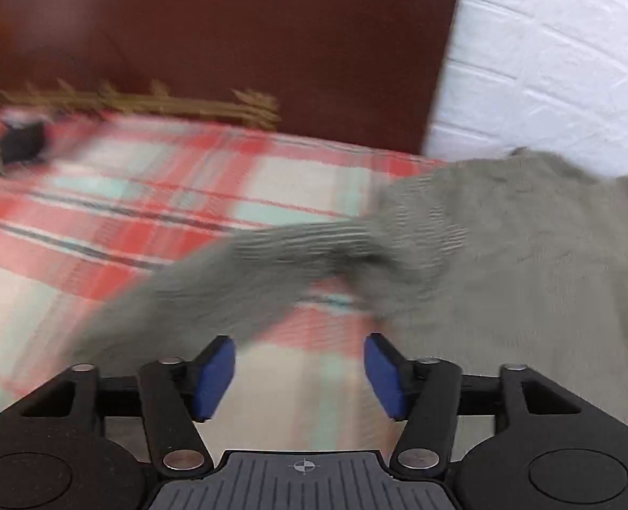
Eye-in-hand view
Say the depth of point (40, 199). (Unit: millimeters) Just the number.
310
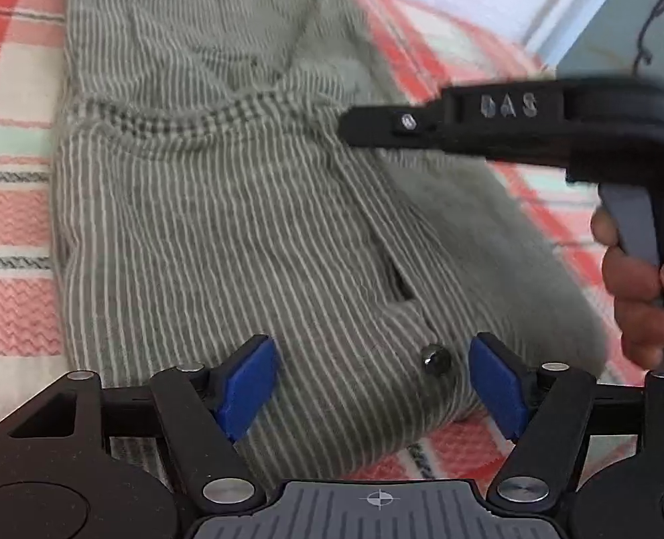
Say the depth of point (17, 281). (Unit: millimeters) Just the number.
172
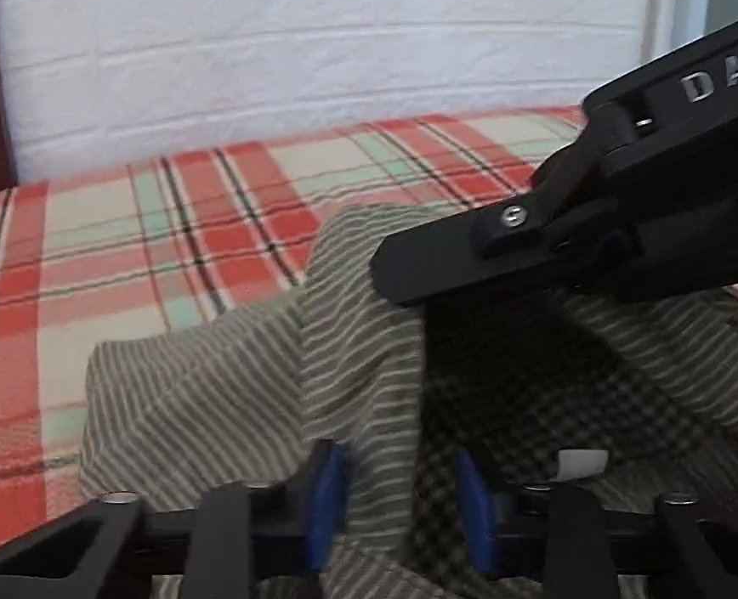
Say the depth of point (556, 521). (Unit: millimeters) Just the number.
90
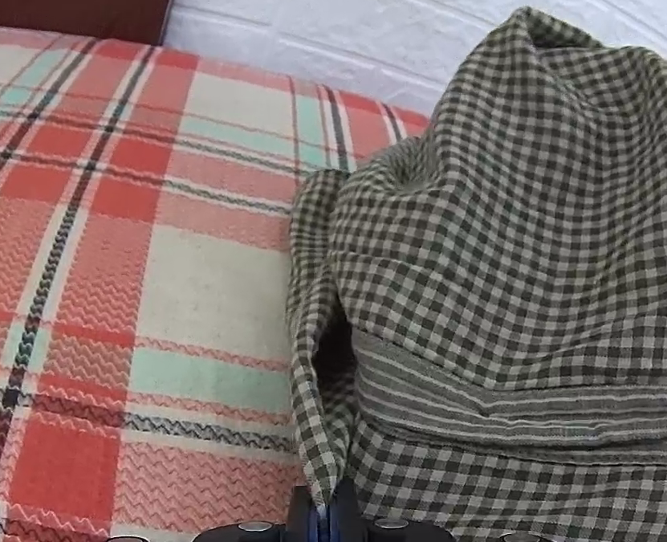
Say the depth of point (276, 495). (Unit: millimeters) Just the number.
197
